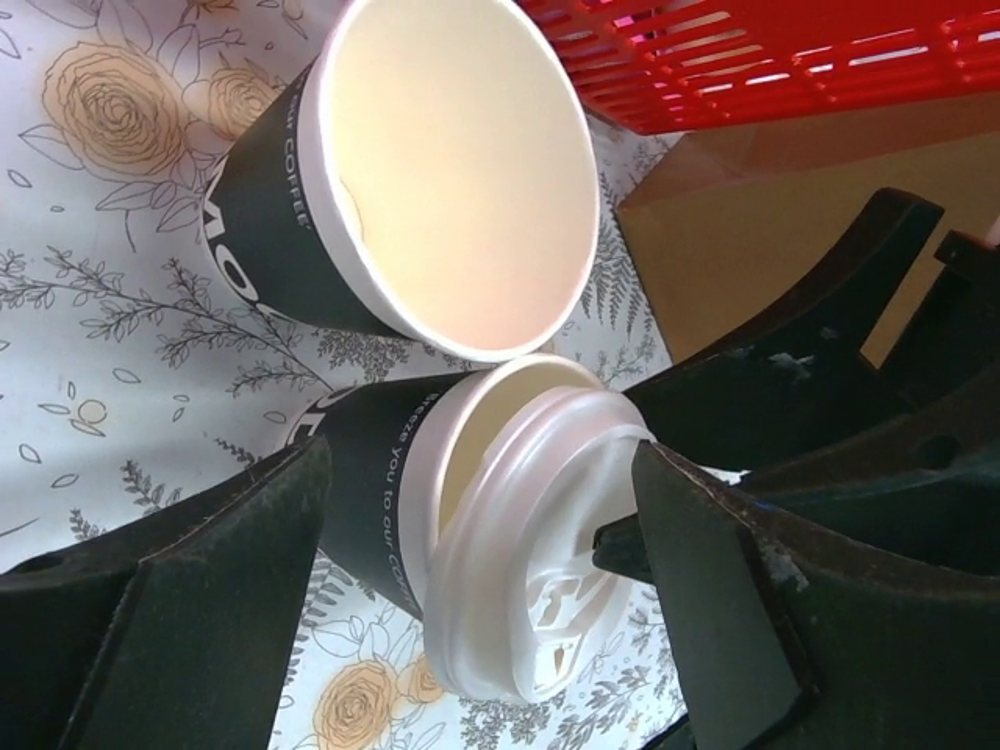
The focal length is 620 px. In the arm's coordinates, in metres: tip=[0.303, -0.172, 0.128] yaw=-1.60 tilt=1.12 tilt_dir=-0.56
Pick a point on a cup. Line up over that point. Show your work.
Cup: at (408, 196)
Spot straight below the gripper: (482, 454)
Offset right in the image ≈ 0.018 m (as if seen from straight overhead; perspective puts the point's pixel left of the landing spot)
Offset up in the image ≈ 0.079 m
Image right, in the arm's axes = (cos(yaw), sin(yaw)) = (cos(-1.60), sin(-1.60)) = (-0.029, -1.000)
Image up, in the arm's axes = (-sin(yaw), cos(yaw)) = (1.000, -0.029)
Move = offset right * image right + offset up * image up = 0.018 * (-0.029, -1.000) + 0.079 * (1.000, -0.029) = (0.078, -0.020) m
New position = tip + move = (0.303, -0.172) + (0.078, -0.020) = (0.381, -0.192) m
Distance to move = sqrt(0.078^2 + (-0.020)^2) = 0.081 m
Already lined up (within 0.02 m)? 0.081 >= 0.02, so no
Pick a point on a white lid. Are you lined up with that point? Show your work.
White lid: at (522, 610)
Spot straight below the gripper: (482, 454)
Offset right in the image ≈ 0.004 m
Offset up in the image ≈ -0.036 m
Image right, in the arm's axes = (cos(yaw), sin(yaw)) = (cos(-1.60), sin(-1.60)) = (-0.029, -1.000)
Image up, in the arm's axes = (-sin(yaw), cos(yaw)) = (1.000, -0.029)
Move = offset right * image right + offset up * image up = 0.004 * (-0.029, -1.000) + (-0.036) * (1.000, -0.029) = (-0.036, -0.003) m
New position = tip + move = (0.303, -0.172) + (-0.036, -0.003) = (0.267, -0.175) m
Distance to move = sqrt((-0.036)^2 + (-0.003)^2) = 0.036 m
Lined up (within 0.02 m)? 0.036 >= 0.02, so no
